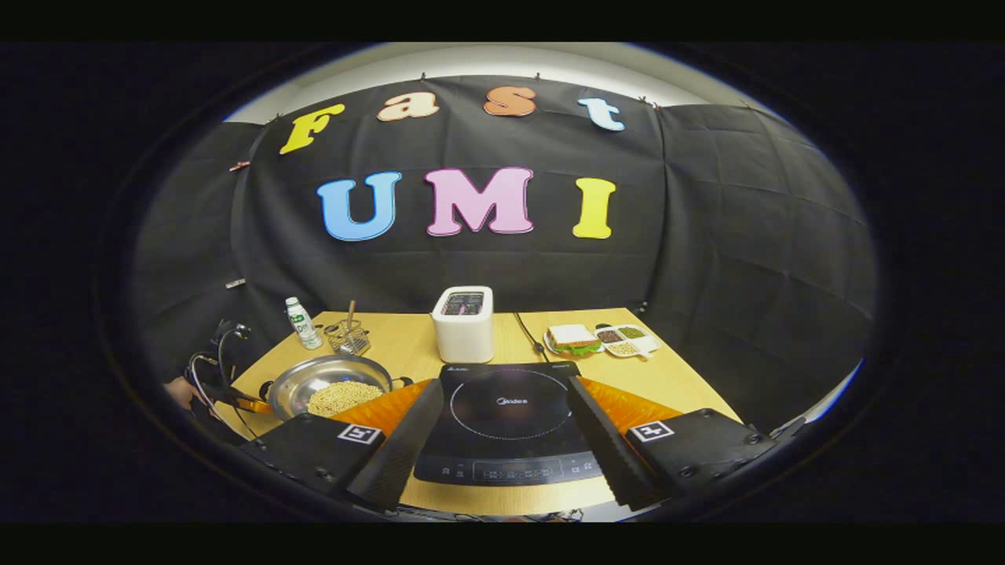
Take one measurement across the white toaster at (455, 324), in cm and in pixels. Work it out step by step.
Real size ≈ 11.6 cm
Edges: (434, 324), (492, 324)
Size in pixels = 492 − 434 = 58 px
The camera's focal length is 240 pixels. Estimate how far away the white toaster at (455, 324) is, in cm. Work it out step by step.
Depth = focal length × real size ÷ size in pixels = 240 × 11.6 ÷ 58 = 48.0 cm
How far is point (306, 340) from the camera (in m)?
0.48
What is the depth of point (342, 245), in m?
0.66
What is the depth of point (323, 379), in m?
0.36
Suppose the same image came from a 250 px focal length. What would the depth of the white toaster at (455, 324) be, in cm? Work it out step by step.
Depth = focal length × real size ÷ size in pixels = 250 × 11.6 ÷ 58 = 50.0 cm
